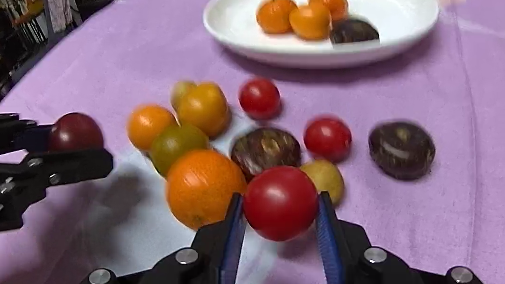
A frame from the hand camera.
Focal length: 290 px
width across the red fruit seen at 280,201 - 0.03 m
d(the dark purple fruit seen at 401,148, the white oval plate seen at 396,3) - 0.23 m
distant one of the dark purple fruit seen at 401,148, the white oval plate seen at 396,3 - the white oval plate
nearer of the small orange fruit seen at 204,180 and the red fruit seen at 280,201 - the red fruit
